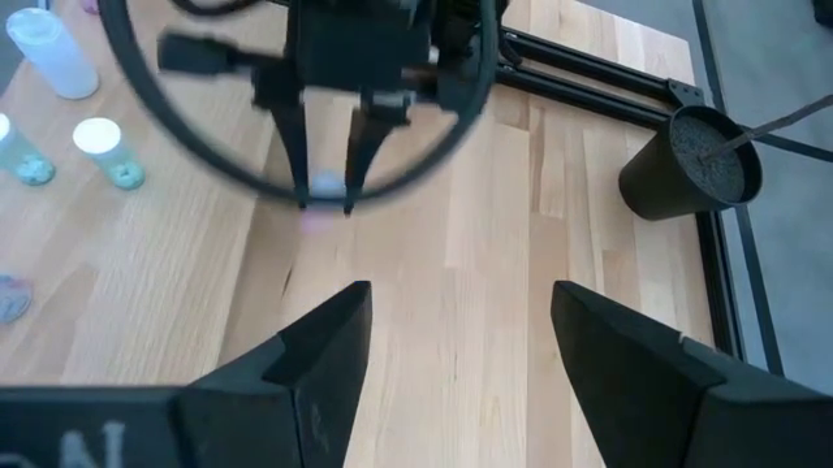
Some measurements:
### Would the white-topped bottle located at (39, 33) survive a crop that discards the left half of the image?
No.

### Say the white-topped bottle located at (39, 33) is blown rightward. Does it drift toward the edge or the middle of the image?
The middle.

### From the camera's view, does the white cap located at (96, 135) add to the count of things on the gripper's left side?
Yes.

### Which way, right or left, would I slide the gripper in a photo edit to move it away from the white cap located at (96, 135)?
Right.

